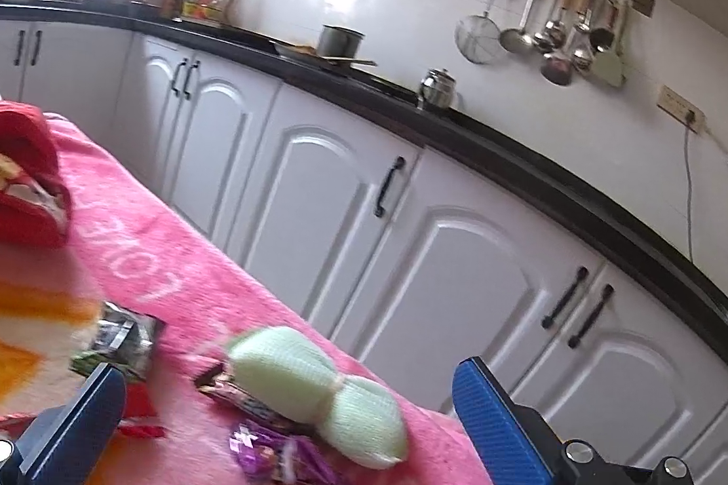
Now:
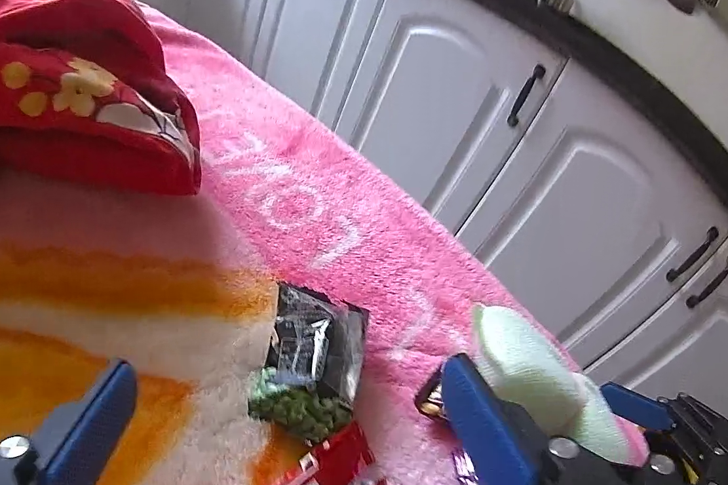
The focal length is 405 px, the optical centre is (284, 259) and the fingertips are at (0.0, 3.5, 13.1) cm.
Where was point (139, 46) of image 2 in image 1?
[41, 150]
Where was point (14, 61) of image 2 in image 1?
out of view
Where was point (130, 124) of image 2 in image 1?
[24, 198]
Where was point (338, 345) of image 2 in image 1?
[133, 334]
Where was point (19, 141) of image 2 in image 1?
out of view
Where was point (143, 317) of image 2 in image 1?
[20, 318]
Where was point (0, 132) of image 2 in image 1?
out of view
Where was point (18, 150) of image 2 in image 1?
out of view
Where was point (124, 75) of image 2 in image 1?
[27, 168]
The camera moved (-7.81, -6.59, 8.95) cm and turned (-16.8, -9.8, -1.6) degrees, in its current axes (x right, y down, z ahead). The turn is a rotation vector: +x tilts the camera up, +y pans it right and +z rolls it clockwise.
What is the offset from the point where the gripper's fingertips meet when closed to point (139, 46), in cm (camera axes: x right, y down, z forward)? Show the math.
In image 1: (41, 150)
Lens distortion: too large to triangulate
Depth ≈ 22.3 cm
Right of the camera ≈ -9.3 cm
Down from the camera ≈ -13.8 cm
From the fingertips = (right, down, depth) - fingertips = (-9.3, -13.8, 22.3) - (0.0, 3.5, 13.1) = (-9.3, -17.3, 9.2) cm
Would the fingertips close on that exact spot? no
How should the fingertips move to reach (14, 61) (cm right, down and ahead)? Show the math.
In image 1: out of view, so can't triangulate
Depth ≈ 14.8 cm
Right of the camera ≈ -13.2 cm
Down from the camera ≈ -9.7 cm
From the fingertips = (right, down, depth) - fingertips = (-13.2, -9.7, 14.8) - (0.0, 3.5, 13.1) = (-13.2, -13.2, 1.7) cm
Would the fingertips close on that exact spot? no
